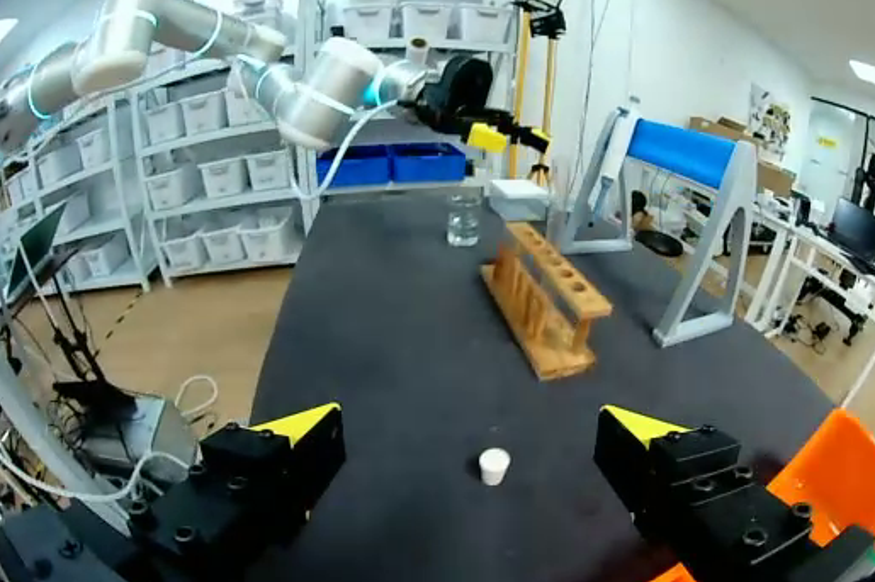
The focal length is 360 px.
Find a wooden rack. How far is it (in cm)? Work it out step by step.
Position in the image: (551, 338)
Opposite edges: (513, 330), (574, 269)
Span in pixels = √((574 − 513)² + (330 − 269)²) = 86 px
True span ≈ 10.2 cm
Depth = focal length × true span ÷ span in pixels = 360 × 10.2 ÷ 86 = 42.7 cm
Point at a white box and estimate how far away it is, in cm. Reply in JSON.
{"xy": [221, 175], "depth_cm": 166.2}
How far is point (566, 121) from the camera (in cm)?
255.3
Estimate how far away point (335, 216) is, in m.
0.78
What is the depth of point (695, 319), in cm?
43.8
